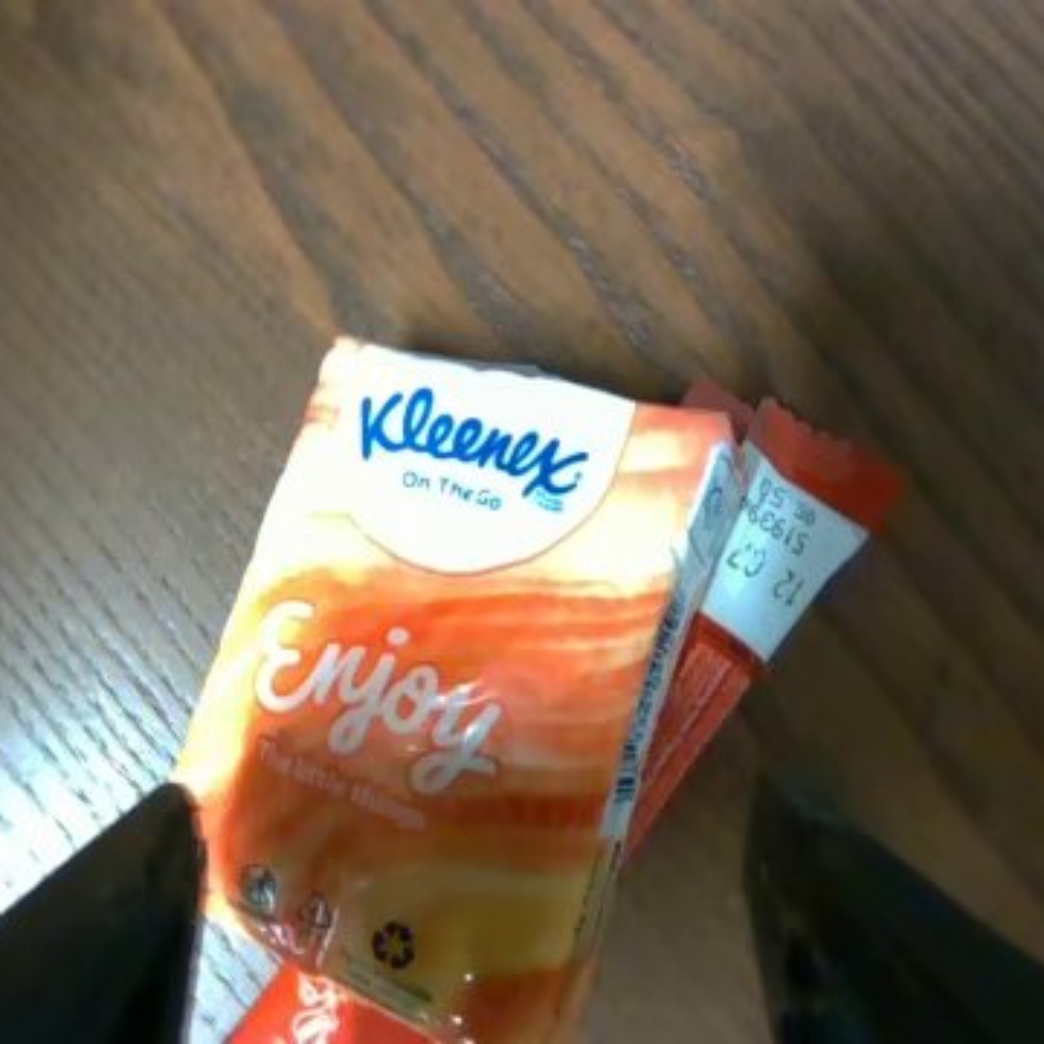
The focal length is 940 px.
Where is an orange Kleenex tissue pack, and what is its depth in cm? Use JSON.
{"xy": [503, 508], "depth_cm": 10.6}
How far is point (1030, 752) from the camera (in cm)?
14.0
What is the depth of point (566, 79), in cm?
14.9
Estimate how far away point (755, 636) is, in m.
0.14
